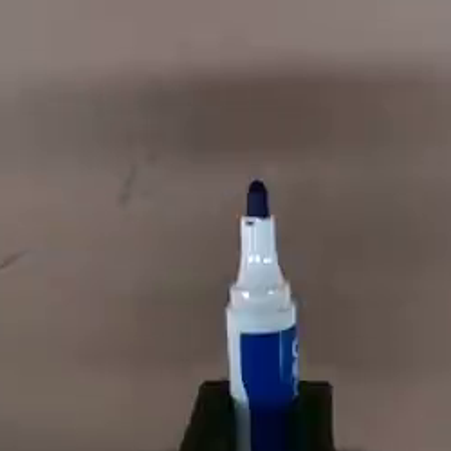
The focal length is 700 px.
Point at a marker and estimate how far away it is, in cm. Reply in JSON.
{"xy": [260, 309], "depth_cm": 13.8}
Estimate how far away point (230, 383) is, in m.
0.142
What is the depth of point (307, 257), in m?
0.251
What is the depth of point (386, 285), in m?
0.249
